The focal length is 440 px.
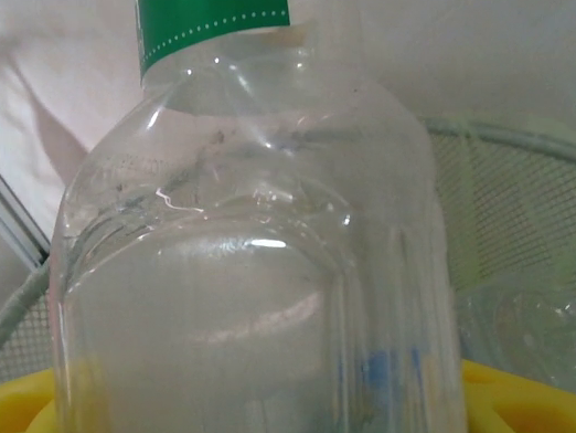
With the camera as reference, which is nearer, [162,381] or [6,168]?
[162,381]

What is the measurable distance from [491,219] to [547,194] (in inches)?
1.23

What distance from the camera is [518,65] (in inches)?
7.90

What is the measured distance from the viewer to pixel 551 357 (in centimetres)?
21.6

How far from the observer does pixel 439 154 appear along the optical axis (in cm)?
21.5

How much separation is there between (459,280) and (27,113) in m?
0.433

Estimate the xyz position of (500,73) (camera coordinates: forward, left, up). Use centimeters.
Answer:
(20.6, -10.1, 6.8)

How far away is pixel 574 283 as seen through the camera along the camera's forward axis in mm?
193

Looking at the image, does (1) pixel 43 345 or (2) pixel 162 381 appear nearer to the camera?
(2) pixel 162 381

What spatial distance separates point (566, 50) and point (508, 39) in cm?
2.4

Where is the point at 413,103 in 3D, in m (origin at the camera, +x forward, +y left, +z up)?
(0.237, -0.068, 0.062)

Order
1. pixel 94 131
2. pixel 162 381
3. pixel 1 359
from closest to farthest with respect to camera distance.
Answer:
pixel 162 381 < pixel 1 359 < pixel 94 131

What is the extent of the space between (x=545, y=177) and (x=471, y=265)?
0.225 feet

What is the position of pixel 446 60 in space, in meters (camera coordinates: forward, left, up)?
(0.213, -0.078, 0.077)

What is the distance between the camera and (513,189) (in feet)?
0.652

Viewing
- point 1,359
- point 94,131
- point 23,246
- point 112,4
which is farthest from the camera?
point 23,246

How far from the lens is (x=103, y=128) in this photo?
0.386 metres

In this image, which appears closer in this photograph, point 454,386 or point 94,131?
point 454,386

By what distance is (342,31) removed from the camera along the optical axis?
220 millimetres

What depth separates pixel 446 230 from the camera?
0.774 ft

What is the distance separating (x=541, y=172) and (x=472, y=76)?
5.9cm

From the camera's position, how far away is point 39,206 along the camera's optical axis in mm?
590

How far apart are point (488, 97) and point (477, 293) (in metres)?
0.105
